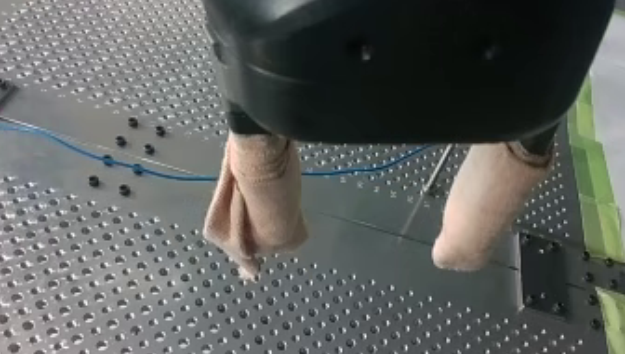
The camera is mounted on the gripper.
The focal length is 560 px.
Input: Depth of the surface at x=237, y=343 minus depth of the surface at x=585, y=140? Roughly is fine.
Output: -29 cm
